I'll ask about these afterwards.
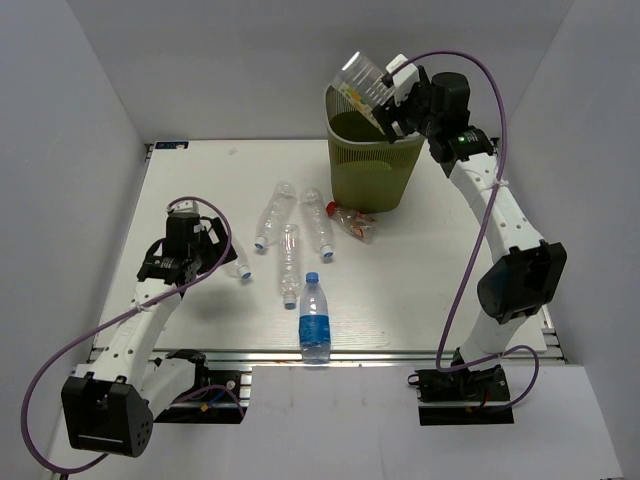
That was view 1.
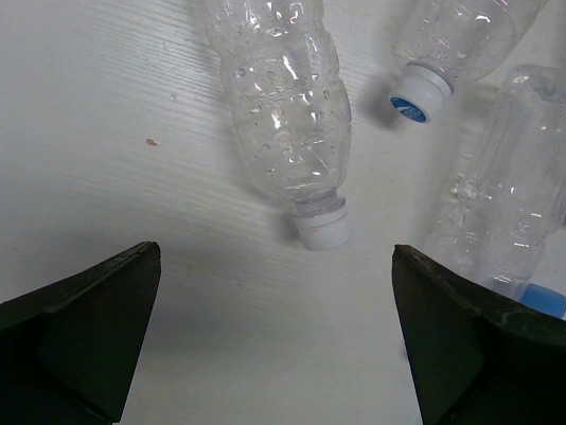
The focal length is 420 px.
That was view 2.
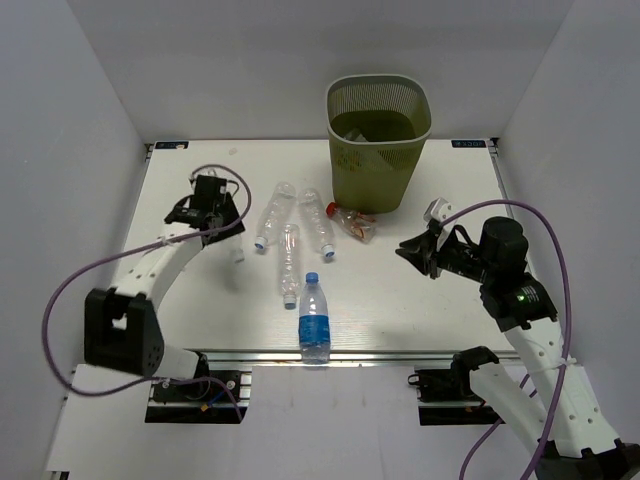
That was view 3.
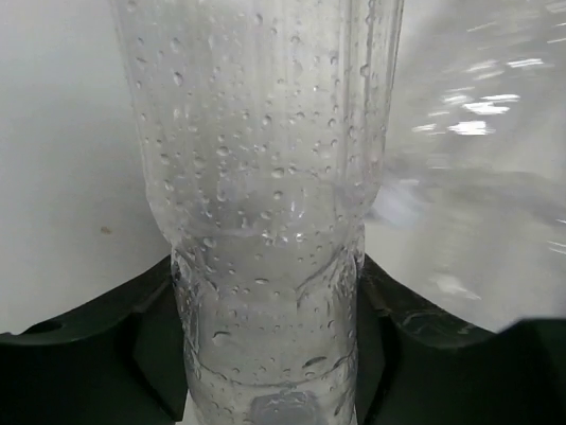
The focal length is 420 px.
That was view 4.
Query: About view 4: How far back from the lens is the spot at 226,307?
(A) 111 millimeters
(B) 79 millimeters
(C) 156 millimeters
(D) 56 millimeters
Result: A
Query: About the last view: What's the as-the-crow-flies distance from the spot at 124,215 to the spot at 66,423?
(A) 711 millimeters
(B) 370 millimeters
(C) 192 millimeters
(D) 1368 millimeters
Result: C
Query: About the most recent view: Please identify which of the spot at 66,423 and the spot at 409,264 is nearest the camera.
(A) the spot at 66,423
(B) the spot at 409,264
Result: A
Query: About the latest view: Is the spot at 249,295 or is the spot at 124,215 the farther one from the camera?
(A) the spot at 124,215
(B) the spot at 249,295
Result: A
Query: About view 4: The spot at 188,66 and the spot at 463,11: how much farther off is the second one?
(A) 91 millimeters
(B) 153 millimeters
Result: B
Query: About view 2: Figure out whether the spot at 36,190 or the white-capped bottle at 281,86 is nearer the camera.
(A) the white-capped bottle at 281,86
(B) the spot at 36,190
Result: A
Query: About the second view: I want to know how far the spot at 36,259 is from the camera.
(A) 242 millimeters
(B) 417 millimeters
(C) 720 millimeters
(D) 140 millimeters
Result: A
